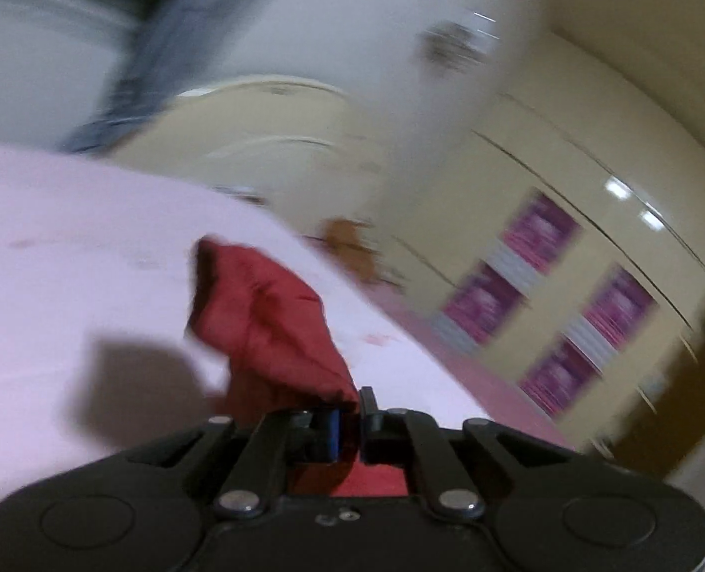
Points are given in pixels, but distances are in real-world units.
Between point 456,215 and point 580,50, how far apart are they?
166.9cm

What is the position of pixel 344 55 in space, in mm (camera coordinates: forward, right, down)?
(1090, -28, -780)

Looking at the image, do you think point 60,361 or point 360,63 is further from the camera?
point 360,63

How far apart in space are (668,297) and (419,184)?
1875mm

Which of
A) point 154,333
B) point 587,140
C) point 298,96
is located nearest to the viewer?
point 154,333

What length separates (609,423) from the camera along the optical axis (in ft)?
6.735

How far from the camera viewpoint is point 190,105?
2.707 feet

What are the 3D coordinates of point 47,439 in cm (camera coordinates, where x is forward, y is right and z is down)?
(13.3, -15.8, 7.5)

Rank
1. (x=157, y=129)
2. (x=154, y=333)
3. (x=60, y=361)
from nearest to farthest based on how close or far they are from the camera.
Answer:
(x=60, y=361), (x=154, y=333), (x=157, y=129)

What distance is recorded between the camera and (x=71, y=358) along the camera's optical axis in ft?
0.604

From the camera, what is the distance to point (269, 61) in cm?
91.8

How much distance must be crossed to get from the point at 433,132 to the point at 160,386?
1.955 meters

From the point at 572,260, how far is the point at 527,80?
1.305m

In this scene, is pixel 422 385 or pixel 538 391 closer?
pixel 422 385

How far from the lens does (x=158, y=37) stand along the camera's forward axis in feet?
2.022

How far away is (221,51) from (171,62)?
160 mm

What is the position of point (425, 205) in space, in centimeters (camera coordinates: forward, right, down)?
(251.5, 50.0, -55.6)

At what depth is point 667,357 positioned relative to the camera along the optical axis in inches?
73.75

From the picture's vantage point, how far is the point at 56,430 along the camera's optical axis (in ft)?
0.460

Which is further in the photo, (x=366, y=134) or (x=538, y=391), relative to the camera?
(x=538, y=391)

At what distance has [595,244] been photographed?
6.836ft

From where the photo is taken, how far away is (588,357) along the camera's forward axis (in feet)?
6.976

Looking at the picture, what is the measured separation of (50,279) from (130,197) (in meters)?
0.240
